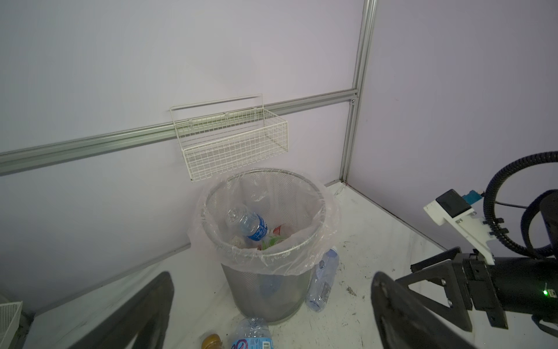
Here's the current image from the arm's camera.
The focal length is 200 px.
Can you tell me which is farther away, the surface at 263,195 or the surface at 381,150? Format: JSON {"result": "surface at 381,150"}
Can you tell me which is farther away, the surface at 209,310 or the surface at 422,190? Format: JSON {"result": "surface at 422,190"}
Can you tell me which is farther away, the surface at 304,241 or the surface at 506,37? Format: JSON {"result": "surface at 506,37"}
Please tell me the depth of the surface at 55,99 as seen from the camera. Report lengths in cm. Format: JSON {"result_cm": 40.6}
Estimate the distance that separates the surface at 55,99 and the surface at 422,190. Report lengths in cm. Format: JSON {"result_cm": 105.3}
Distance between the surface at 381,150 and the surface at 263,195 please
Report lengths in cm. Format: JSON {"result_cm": 55.5}
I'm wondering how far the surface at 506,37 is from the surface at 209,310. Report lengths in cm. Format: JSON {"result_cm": 95.4}
